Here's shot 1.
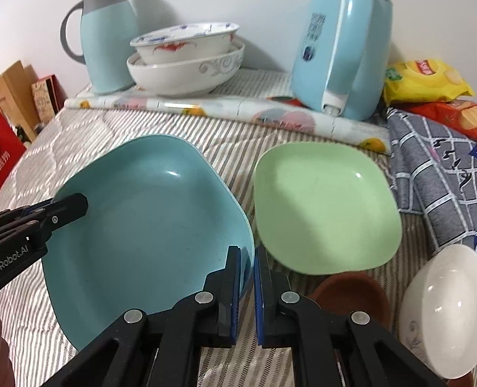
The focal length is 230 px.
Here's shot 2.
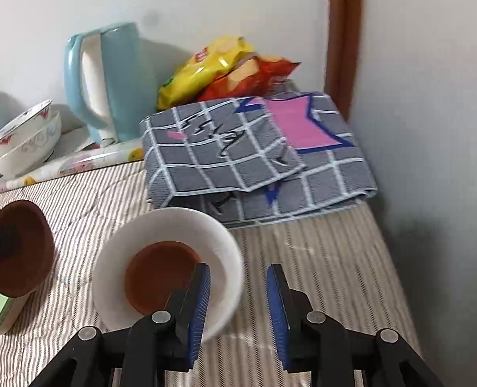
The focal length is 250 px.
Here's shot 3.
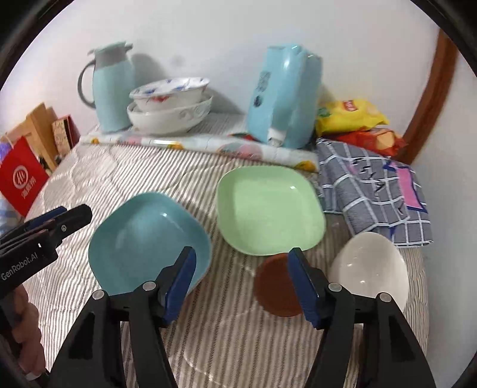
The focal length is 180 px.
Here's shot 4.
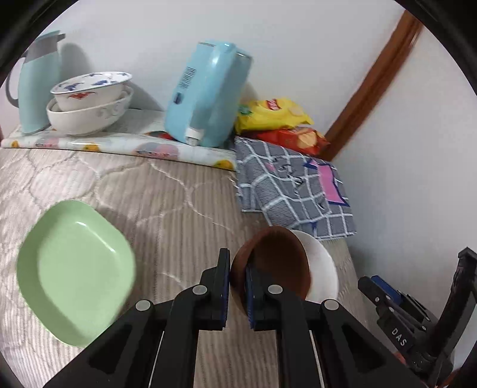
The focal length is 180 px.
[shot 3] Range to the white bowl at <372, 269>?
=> around 19.7 cm
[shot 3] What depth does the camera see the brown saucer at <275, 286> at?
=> around 18.8 cm
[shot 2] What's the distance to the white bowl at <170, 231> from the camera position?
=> around 21.1 cm
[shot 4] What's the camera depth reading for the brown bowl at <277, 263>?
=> around 13.7 cm
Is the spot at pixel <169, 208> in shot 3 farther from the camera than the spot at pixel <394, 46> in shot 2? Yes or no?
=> no
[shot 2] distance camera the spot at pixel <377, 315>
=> around 18.5 cm
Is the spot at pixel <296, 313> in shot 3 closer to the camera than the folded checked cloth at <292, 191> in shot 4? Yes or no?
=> yes
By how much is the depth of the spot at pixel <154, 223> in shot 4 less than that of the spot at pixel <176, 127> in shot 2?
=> 7.9 cm
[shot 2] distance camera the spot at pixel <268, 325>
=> around 19.0 cm
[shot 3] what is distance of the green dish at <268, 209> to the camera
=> around 27.2 cm
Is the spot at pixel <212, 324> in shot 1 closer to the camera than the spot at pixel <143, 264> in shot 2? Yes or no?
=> yes
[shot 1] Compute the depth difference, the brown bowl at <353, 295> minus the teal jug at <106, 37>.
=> around -13.3 cm
